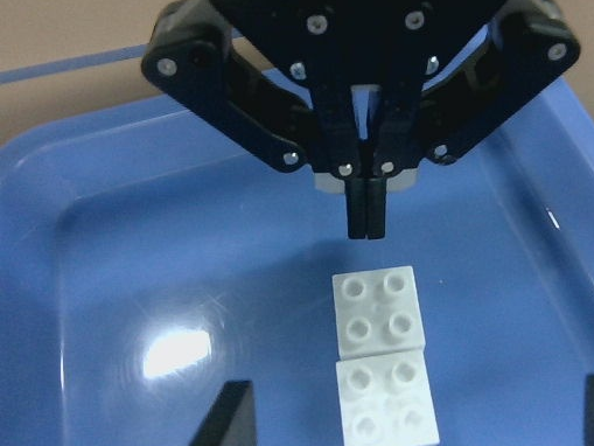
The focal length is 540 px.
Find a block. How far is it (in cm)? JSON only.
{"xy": [388, 415], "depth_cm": 19.2}
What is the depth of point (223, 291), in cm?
23.4
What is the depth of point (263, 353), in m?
0.22
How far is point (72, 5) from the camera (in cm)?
33.4
